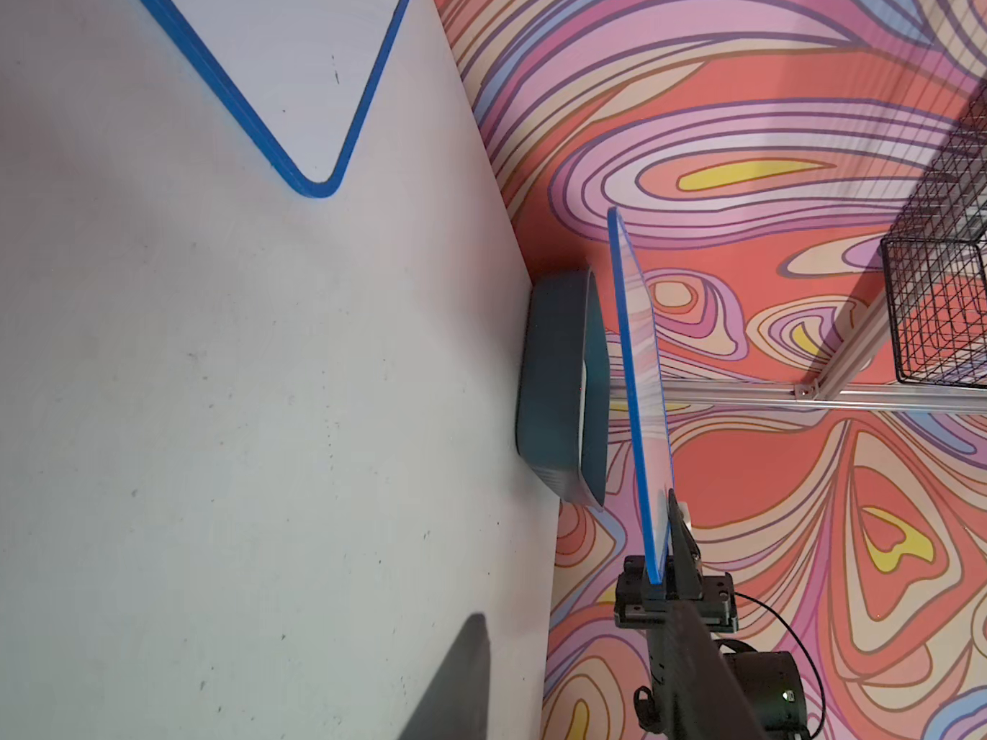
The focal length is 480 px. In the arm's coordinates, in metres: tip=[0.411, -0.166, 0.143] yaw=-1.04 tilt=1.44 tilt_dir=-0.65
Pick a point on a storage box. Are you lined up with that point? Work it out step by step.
Storage box: pixel (551, 393)
Spot straight below the gripper: (27, 594)
Error right in the picture ≈ 0.414 m
Error up in the picture ≈ -0.009 m (measured parallel to the ground, though from here the point appears above the landing spot)
Picture right, in the arm's axes = (cos(yaw), sin(yaw)) = (cos(-1.04), sin(-1.04)) = (0.506, -0.862)
Picture up, in the arm's axes = (-sin(yaw), cos(yaw)) = (0.862, 0.506)
Move = error right × picture right + error up × picture up = 0.414 × (0.506, -0.862) + (-0.009) × (0.862, 0.506) = (0.202, -0.361) m
Goal = tip + move = (0.411, -0.166) + (0.202, -0.361) = (0.613, -0.527) m
Length of the move = √(0.202² + (-0.361)²) = 0.414 m
Lined up (within 0.02 m)? 0.414 ≥ 0.02, so no
